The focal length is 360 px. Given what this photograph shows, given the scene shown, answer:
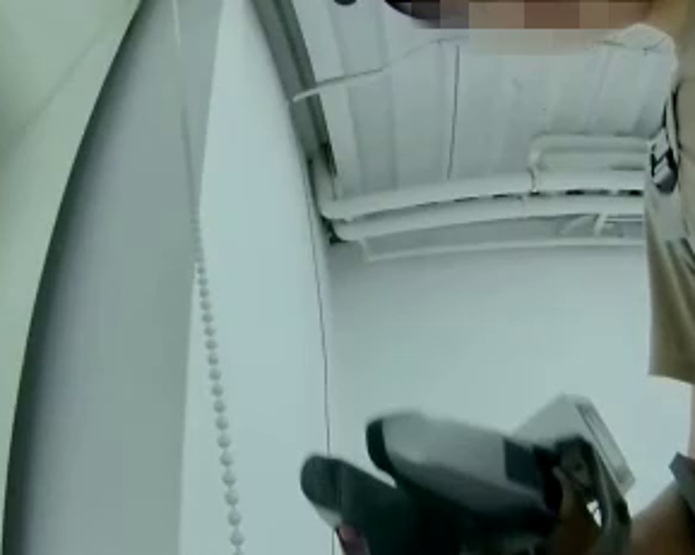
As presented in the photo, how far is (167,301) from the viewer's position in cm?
27.7

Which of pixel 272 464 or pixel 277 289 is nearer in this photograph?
pixel 272 464

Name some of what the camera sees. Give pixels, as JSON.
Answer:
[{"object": "bead chain", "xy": [220, 414]}]

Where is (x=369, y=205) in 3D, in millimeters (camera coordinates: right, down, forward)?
(101, -330, 1780)

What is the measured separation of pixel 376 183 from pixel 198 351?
2068 millimetres

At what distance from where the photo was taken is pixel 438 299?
202.1cm

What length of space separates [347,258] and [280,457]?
5.917 ft

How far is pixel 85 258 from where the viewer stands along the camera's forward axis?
32.6 centimetres

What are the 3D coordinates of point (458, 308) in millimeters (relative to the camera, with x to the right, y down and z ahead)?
(579, 146, 1985)

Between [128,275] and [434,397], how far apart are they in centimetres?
165.2

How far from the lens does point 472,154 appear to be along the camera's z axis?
2.093 metres

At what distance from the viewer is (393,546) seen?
146mm

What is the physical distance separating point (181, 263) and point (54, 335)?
0.153 metres

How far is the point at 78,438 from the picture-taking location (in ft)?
0.716

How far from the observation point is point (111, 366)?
251mm

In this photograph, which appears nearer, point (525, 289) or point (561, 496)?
point (561, 496)

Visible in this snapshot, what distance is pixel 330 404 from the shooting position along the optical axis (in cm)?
99.8
